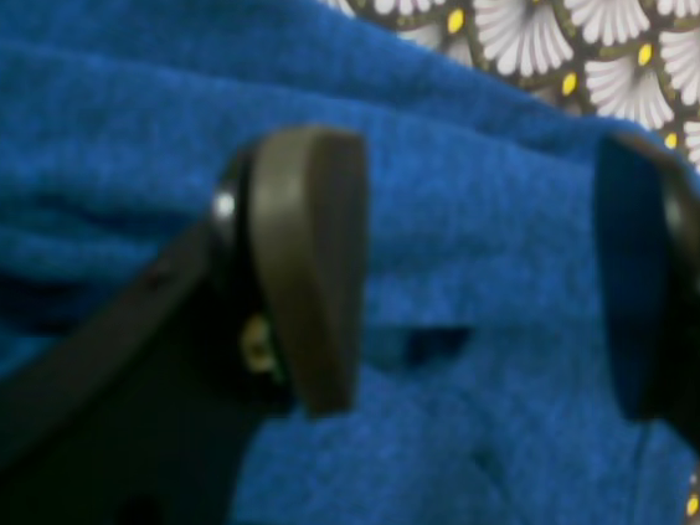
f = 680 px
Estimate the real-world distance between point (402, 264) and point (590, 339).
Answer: 66 millimeters
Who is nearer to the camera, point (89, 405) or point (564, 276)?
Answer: point (89, 405)
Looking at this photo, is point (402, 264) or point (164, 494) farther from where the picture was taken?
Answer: point (402, 264)
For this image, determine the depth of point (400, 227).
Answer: 161 millimeters
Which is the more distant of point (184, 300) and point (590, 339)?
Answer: point (590, 339)
